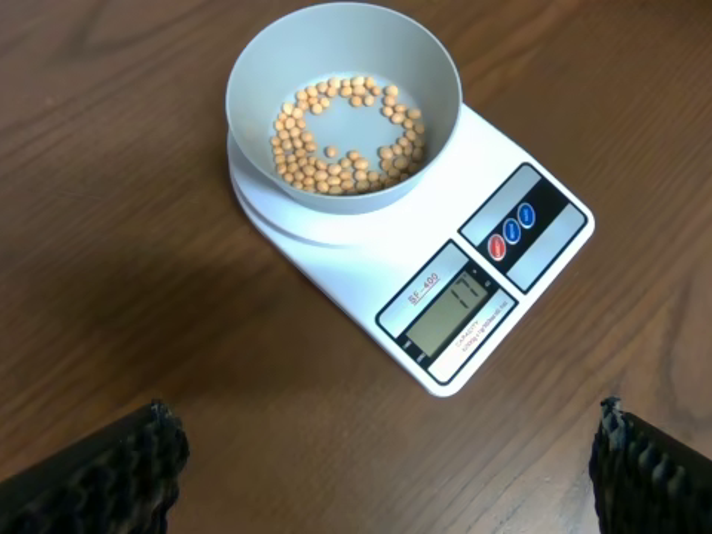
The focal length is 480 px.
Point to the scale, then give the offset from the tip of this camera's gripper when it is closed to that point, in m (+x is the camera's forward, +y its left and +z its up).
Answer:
[436, 289], offset (0.181, -0.041, 0.021)

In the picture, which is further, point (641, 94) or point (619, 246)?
point (641, 94)

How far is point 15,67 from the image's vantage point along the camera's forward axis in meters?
0.364

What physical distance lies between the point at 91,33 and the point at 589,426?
0.437 m

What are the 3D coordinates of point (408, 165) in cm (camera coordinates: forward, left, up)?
(27.6, -3.1, 5.8)

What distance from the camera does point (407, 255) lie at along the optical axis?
281mm

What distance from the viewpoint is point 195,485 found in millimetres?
267

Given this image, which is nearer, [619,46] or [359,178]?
[359,178]

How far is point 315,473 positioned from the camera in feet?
0.873

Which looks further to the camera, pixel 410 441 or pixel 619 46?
pixel 619 46

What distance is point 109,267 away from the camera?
0.311m

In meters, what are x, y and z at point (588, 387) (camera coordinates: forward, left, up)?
(0.273, -0.137, -0.071)

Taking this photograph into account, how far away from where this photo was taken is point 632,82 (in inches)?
13.41

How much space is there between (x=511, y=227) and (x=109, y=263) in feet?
0.821

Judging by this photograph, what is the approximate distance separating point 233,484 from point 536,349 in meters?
0.188

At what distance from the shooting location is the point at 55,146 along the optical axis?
0.341 metres

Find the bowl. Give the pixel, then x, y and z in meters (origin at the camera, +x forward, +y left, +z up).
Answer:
[258,77], at (0.266, 0.052, 0.103)

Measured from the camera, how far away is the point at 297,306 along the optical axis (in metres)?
0.297

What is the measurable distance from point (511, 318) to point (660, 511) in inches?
8.12
